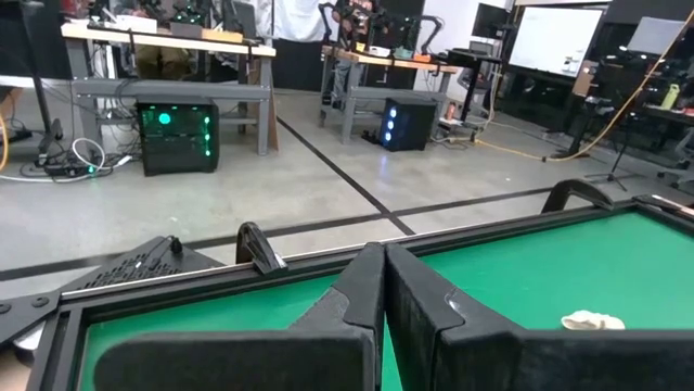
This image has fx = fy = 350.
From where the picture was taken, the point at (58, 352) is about 0.8 ft away.
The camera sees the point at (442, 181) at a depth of 8.7 ft.
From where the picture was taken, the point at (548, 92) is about 13.8 ft away.
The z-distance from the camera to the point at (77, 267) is 4.4 ft.
